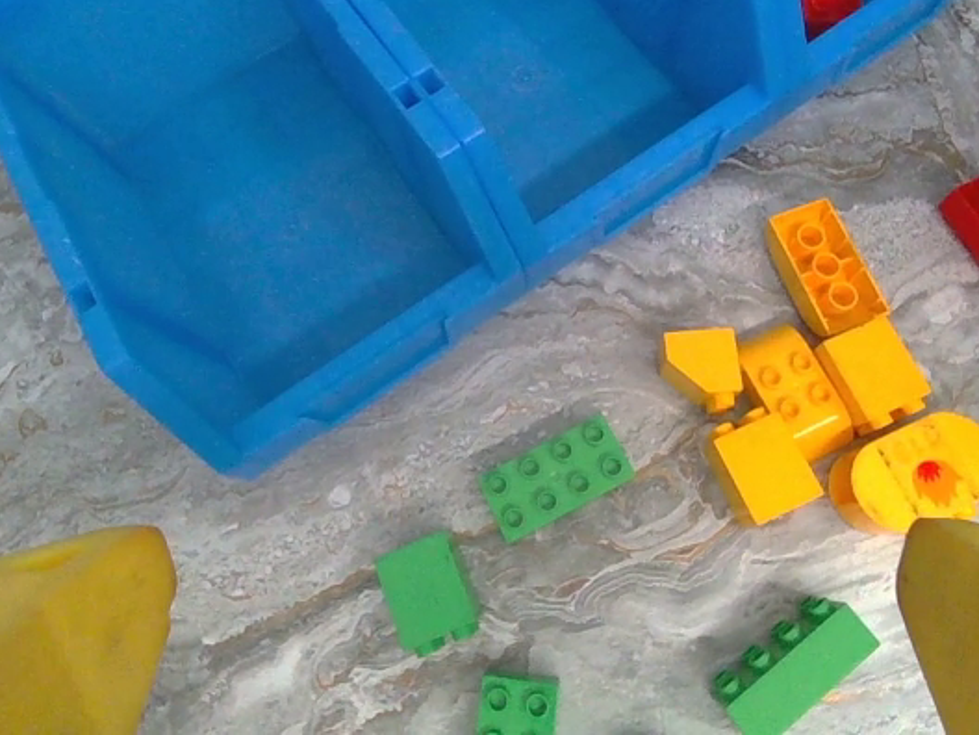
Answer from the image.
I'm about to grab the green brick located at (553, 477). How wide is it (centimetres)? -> About 3.2 centimetres
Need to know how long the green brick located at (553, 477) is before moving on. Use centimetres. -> About 6.4 centimetres
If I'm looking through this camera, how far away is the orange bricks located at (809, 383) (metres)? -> About 0.326 metres
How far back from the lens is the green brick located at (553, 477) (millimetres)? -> About 320 millimetres
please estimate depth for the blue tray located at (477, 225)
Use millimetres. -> About 296 millimetres
